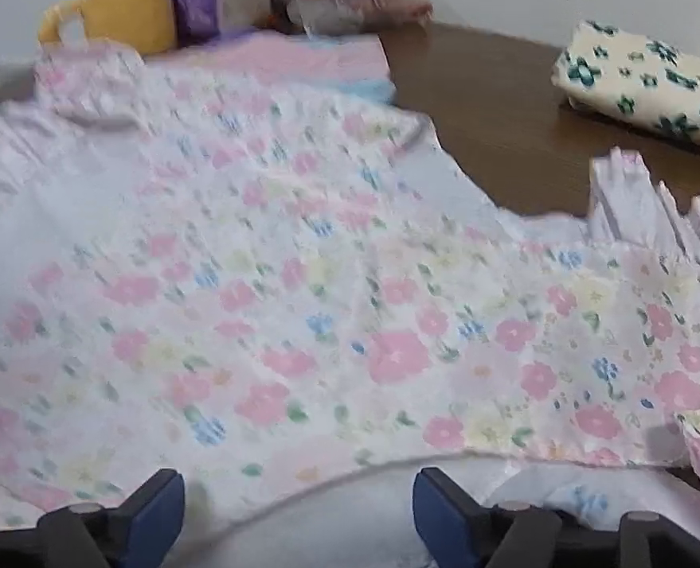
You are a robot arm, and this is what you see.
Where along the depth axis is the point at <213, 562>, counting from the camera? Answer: The point at <213, 562> sits about 14.8 centimeters away.
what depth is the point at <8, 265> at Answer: The point at <8, 265> sits about 25.7 centimeters away.
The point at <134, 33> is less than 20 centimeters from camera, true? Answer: no
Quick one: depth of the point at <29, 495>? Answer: It's about 16.1 centimeters away.
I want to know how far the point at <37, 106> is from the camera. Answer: That's 39.0 centimeters.
